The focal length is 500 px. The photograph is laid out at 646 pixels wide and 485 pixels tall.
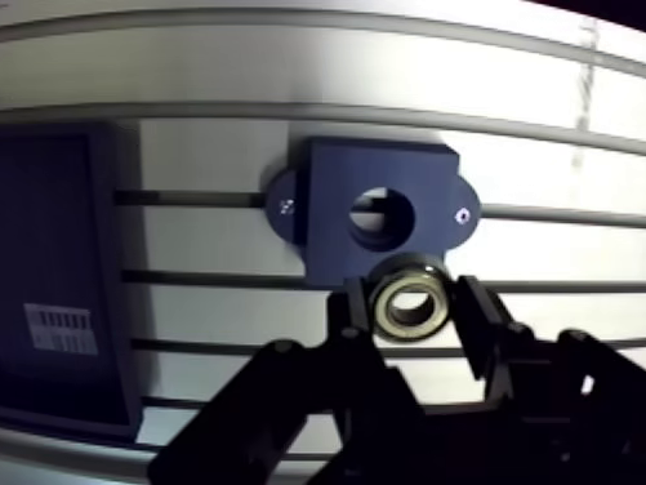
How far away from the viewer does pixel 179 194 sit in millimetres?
273

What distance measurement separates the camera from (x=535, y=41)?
247 mm

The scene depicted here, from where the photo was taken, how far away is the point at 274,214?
0.863 feet

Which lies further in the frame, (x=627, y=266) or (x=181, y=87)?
(x=627, y=266)

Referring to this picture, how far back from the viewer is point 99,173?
0.787 feet

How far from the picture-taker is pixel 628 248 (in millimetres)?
293

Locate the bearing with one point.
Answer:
(410, 303)

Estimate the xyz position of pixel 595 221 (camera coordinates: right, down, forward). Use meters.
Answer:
(0.178, -0.014, 0.289)

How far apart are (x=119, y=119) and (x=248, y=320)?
142 millimetres

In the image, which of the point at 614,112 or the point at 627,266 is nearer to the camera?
the point at 614,112

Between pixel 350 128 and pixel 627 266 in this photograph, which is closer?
pixel 350 128

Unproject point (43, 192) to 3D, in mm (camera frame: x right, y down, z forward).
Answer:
(-163, -29, 254)

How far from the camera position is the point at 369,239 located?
10.47 inches

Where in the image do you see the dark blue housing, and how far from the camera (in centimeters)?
[374, 213], 27.5 centimeters

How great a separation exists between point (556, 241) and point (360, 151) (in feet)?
0.476

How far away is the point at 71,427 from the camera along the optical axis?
0.296m

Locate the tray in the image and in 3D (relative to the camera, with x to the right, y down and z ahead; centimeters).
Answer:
(31, 290), at (-18.7, 3.1, 27.7)

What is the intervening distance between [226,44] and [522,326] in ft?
0.637

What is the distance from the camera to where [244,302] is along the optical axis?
0.294 meters

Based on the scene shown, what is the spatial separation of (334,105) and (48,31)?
16.9 centimetres
